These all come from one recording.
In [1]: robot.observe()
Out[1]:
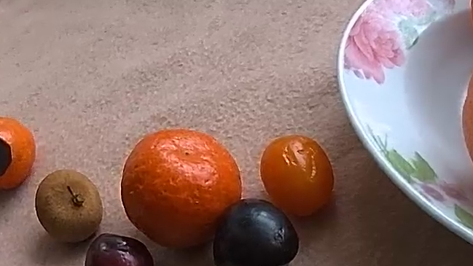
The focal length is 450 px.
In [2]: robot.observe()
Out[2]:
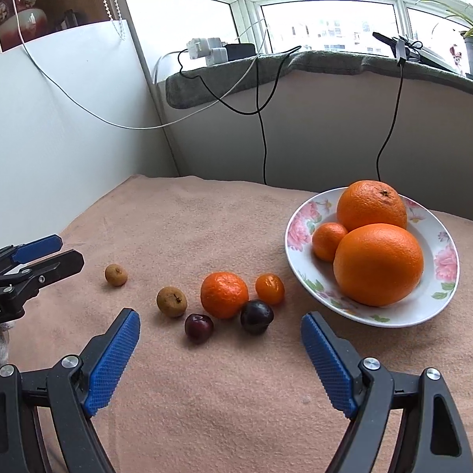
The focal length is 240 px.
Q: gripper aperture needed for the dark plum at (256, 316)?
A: 2.5 cm
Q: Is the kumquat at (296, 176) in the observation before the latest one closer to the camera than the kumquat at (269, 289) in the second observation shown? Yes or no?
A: yes
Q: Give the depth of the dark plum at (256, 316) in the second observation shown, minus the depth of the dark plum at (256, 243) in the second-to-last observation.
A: 5.0 cm
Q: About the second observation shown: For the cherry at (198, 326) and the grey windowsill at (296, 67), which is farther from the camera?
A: the grey windowsill
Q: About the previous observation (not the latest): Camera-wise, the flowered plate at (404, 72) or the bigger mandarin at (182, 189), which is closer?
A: the bigger mandarin
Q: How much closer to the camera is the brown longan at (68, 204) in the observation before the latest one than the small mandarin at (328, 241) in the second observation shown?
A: 4.3 cm
